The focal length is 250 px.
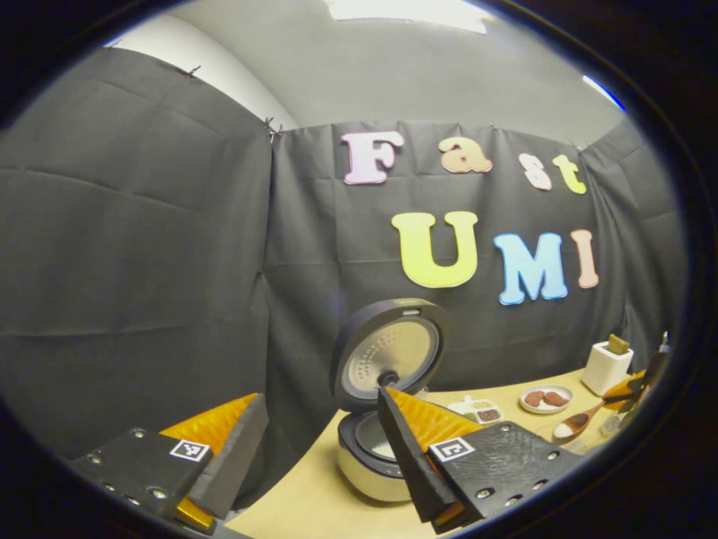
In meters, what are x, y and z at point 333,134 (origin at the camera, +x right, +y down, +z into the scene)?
(-0.109, -0.810, 1.100)

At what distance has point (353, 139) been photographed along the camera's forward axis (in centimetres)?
107.8

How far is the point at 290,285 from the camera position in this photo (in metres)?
0.941

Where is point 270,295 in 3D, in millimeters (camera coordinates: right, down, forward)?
(-363, 122, 942)

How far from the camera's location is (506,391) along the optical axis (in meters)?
0.652

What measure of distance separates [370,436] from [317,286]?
67.5cm

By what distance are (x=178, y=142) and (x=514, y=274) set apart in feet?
4.446

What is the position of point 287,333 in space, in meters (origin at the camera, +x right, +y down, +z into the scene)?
(-0.281, 0.293, 0.910)

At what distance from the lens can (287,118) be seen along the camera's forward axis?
2271mm

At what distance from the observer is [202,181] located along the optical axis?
2.200 ft

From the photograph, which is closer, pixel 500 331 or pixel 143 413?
pixel 143 413

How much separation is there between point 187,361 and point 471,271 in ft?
3.361

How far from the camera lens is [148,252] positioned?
46.6cm

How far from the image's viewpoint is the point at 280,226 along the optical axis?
3.260ft

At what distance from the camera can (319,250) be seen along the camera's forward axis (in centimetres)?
96.6

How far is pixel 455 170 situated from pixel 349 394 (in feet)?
3.508

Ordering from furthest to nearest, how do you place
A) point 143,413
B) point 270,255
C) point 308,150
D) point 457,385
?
point 308,150 → point 270,255 → point 457,385 → point 143,413

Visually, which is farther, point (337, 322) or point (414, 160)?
point (414, 160)

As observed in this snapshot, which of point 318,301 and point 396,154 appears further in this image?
point 396,154

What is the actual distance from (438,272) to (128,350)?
1021mm

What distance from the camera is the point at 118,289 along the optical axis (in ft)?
1.200

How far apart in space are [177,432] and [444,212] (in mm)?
1036

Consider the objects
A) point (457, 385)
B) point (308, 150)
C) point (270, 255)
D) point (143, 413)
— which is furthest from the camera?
point (308, 150)
